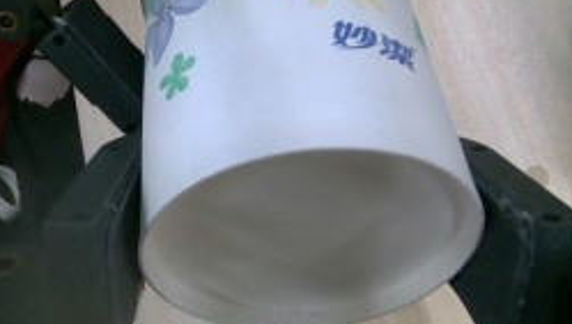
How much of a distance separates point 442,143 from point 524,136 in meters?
0.107

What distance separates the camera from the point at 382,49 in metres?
0.065

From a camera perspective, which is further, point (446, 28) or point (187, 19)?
point (446, 28)

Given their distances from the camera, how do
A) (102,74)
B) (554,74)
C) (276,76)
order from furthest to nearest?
(554,74) → (102,74) → (276,76)

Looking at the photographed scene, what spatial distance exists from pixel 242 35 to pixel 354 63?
15 mm

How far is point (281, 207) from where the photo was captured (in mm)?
67

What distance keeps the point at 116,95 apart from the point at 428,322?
11.2 centimetres

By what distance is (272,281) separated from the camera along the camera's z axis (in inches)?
3.15

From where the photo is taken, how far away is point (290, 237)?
0.073 metres

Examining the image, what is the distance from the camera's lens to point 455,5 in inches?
6.64

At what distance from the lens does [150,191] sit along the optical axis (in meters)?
0.065

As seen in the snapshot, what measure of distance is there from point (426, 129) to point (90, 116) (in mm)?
163

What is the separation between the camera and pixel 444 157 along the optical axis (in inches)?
2.49

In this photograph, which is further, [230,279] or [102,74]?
[102,74]

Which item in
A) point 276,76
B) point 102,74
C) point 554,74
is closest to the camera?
point 276,76

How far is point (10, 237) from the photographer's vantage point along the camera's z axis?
241mm

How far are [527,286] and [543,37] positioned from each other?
0.117m

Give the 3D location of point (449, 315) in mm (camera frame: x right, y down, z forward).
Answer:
(48, 46, 155)

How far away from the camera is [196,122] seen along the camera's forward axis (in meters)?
0.062

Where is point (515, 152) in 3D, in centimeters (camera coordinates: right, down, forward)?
(6.9, -0.3, 15.7)

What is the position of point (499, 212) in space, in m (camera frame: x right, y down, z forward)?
(0.030, 0.007, 0.073)

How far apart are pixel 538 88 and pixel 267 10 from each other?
122 mm

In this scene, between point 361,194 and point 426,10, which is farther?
point 426,10
